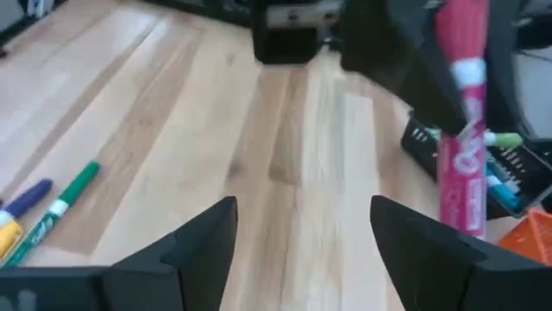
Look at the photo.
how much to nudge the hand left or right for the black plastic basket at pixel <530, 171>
29.8 cm right
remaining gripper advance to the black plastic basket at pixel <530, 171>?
21.6 cm
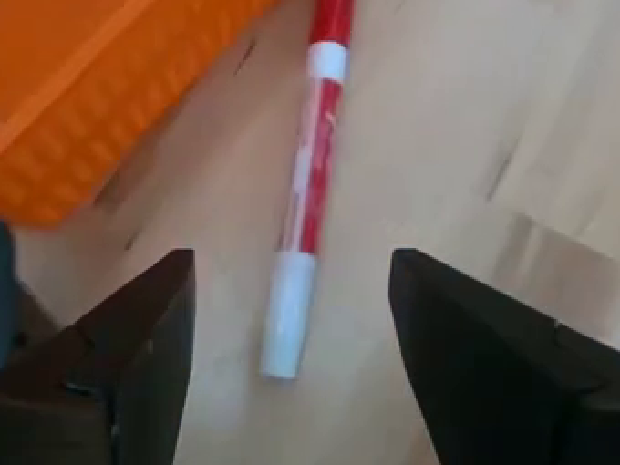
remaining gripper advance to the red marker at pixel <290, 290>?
2.9 cm
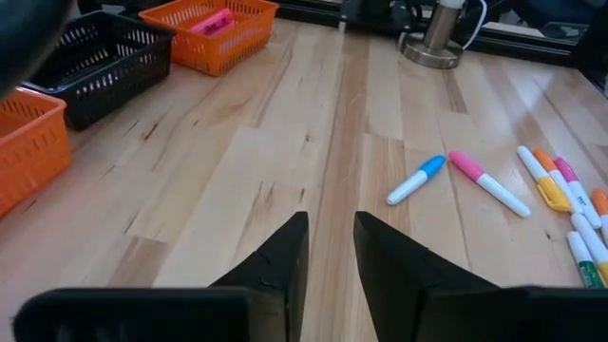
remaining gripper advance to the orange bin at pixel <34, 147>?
11.7 cm
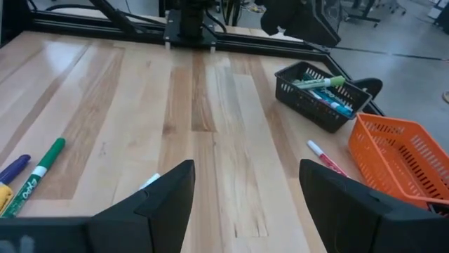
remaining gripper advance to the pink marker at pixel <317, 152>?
22.7 cm
